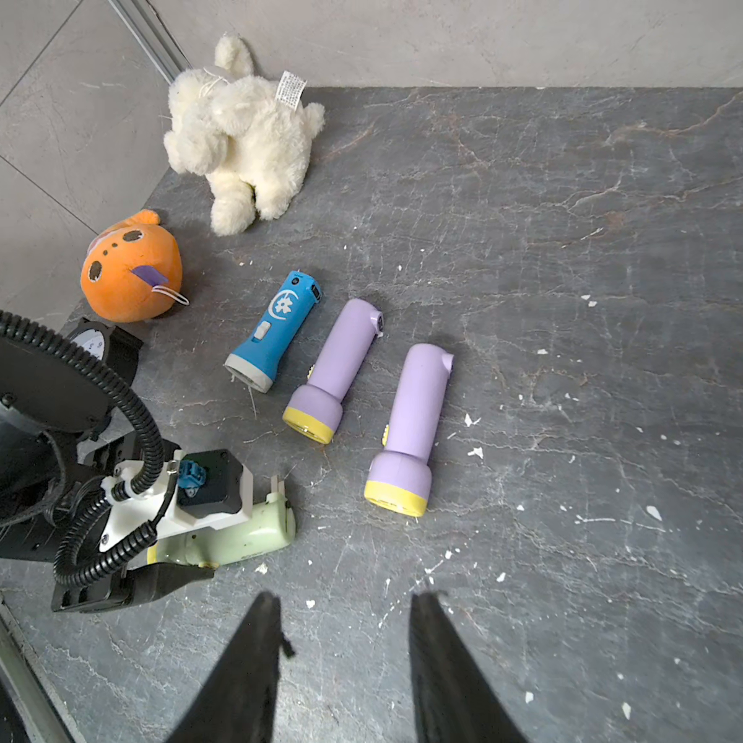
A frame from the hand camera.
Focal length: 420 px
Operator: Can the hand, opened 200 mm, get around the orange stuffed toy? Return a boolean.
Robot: True
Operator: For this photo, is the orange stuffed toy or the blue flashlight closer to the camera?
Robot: The blue flashlight
